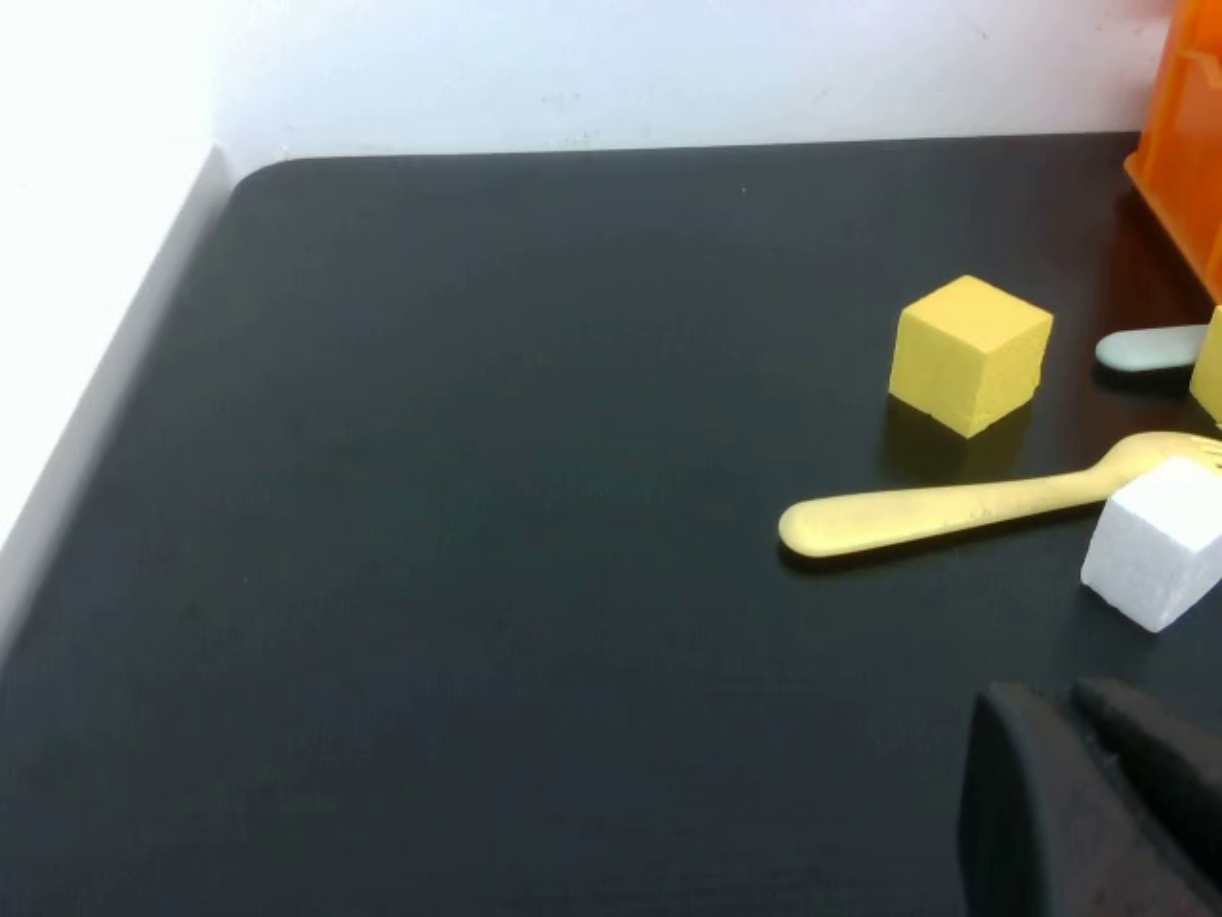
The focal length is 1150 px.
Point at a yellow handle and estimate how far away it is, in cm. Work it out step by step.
Position in the image: (829, 526)
Edges: (782, 535), (1106, 481)
Size in pixels = √((1106 - 782)² + (535 - 481)²) = 328 px
Real size ≈ 10.3 cm
Depth = focal length × real size / size in pixels = 1150 × 10.3 / 328 = 36.1 cm
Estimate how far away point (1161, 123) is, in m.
0.469
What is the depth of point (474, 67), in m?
0.537
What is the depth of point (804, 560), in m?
0.342
